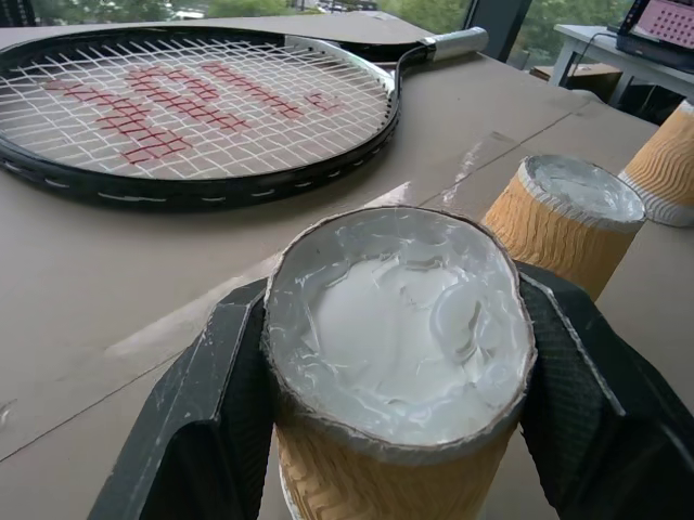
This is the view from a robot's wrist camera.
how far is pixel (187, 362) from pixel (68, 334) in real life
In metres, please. My estimate is 0.13 m.
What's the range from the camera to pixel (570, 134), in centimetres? 47 cm from the camera.
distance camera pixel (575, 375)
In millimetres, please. 64 mm or so.
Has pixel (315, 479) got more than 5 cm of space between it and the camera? Yes
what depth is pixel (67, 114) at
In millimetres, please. Maybe 275 mm.
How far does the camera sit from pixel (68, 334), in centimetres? It's about 17 cm away.
